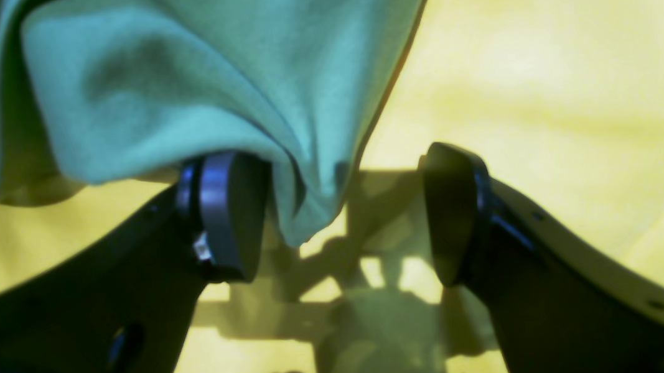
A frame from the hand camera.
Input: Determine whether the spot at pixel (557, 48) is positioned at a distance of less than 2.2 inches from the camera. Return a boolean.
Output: False
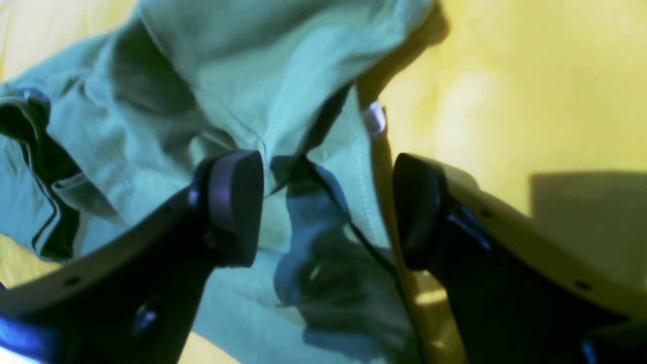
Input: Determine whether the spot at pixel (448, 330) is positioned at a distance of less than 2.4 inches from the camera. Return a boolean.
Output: False
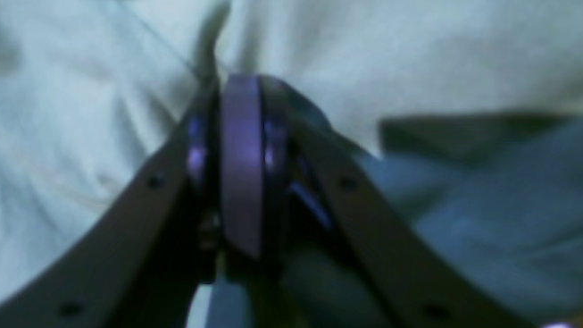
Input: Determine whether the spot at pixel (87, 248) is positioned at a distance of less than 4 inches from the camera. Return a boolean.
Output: True
